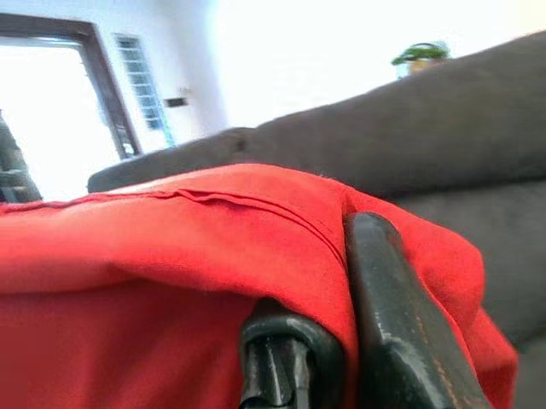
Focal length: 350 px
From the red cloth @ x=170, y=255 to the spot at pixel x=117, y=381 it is 5.5 centimeters.
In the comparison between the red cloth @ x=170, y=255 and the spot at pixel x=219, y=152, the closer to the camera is the red cloth @ x=170, y=255.
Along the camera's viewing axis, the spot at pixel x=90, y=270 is 7.4 centimeters out.
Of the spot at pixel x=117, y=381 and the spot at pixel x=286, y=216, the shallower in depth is the spot at pixel x=286, y=216.
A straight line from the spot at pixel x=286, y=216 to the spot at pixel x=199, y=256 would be 1.8 centimeters long.
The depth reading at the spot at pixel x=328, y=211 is 7.4 centimeters.
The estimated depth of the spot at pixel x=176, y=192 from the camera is 7.5 centimeters.
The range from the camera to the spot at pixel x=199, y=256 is 6.3 centimeters.
